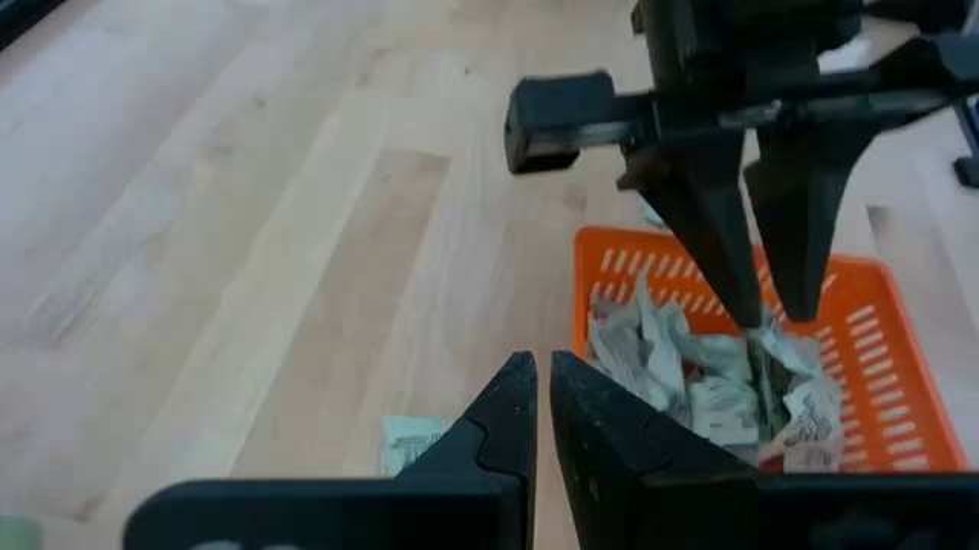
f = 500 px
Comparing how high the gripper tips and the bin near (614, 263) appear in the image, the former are lower.
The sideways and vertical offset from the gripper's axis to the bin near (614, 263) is 5.0 cm to the right and 2.2 cm down.
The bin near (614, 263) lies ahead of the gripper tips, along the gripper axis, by 14.1 cm.
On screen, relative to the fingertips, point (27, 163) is higher.
